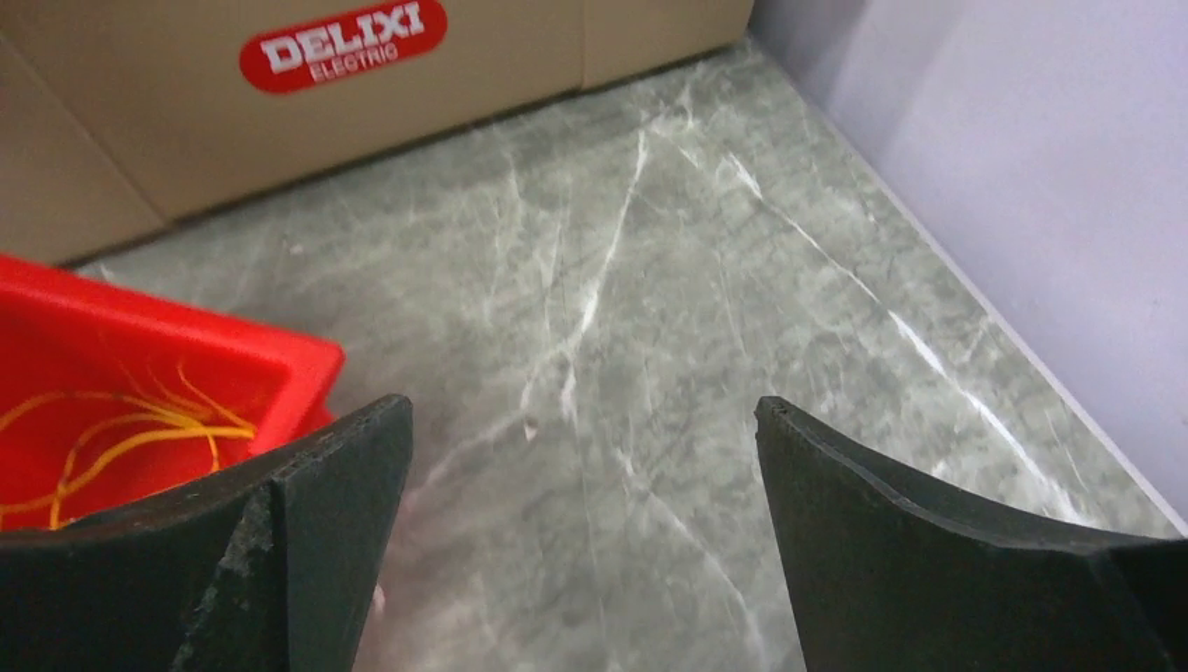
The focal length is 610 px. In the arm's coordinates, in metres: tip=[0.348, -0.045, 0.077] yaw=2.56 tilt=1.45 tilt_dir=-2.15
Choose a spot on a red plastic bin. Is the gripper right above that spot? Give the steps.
Red plastic bin: at (125, 364)
Going straight down, the gripper lands at: (587, 500)
Error right in the picture ≈ -0.137 m
Error up in the picture ≈ 0.024 m
Picture right, in the arm's axes = (cos(yaw), sin(yaw)) = (cos(2.56), sin(2.56)) = (-0.836, 0.549)
Picture up, in the arm's axes = (-sin(yaw), cos(yaw)) = (-0.549, -0.836)
Move = error right · picture right + error up · picture up = -0.137 · (-0.836, 0.549) + 0.024 · (-0.549, -0.836) = (0.101, -0.095) m
Target = tip + move = (0.348, -0.045) + (0.101, -0.095) = (0.449, -0.140) m
Distance to move = √(0.101² + (-0.095)²) = 0.139 m
Lined up (within 0.02 m)? 0.139 ≥ 0.02, so no
